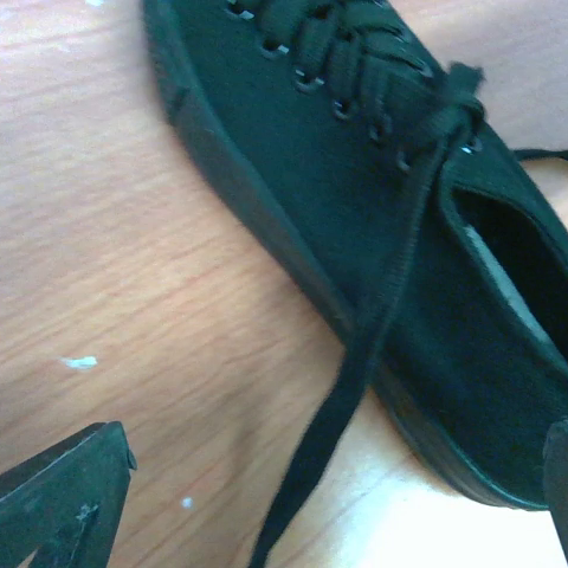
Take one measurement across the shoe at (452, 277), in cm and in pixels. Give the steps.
Actual size ≈ 14.9 cm
Opposite edges: (408, 28), (492, 504)
Size in the image = √((492 - 408)² + (504 - 28)²) = 483 px
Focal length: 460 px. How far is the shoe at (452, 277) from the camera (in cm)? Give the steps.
Distance from the camera = focal length × actual size / size in the image = 460 × 14.9 / 483 = 14.2 cm
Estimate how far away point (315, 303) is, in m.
0.156
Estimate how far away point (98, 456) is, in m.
0.084
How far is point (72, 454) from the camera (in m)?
0.076
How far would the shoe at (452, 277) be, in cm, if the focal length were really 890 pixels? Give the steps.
Distance from the camera = focal length × actual size / size in the image = 890 × 14.9 / 483 = 27.5 cm
